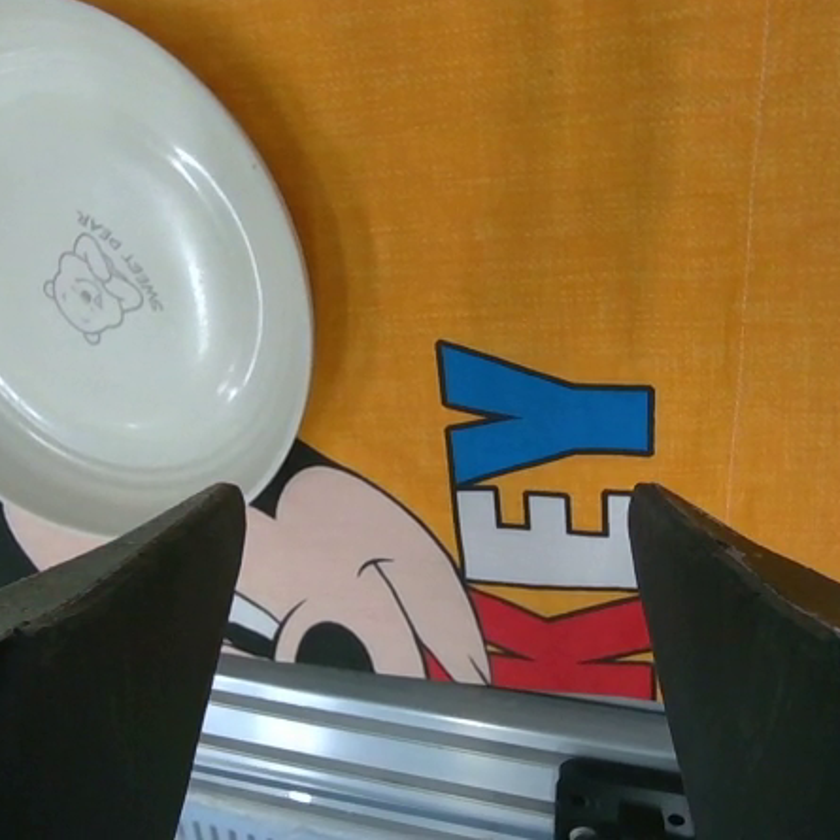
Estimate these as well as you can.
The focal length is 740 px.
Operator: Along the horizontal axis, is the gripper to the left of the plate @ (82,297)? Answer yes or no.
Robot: no
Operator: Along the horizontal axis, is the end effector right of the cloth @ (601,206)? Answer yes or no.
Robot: no
